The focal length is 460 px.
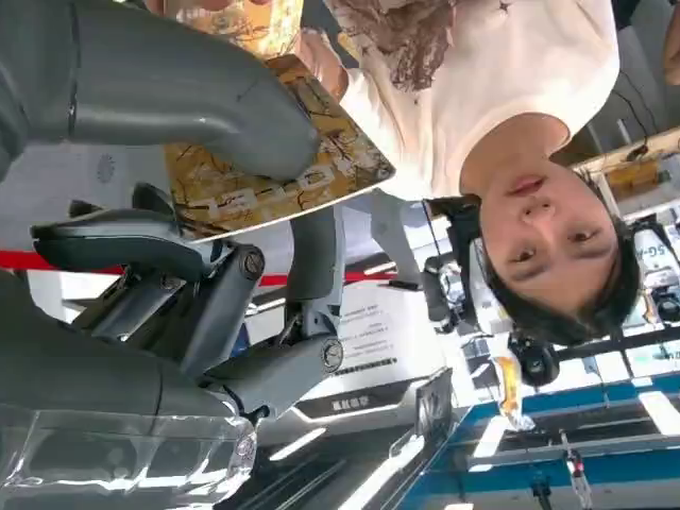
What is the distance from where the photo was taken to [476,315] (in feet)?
6.023

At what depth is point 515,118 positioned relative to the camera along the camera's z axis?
2.074 ft

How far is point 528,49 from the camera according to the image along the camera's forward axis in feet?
2.017

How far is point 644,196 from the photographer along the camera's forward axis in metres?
2.385

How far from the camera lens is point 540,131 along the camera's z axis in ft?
2.050

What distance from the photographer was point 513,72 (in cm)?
61.9
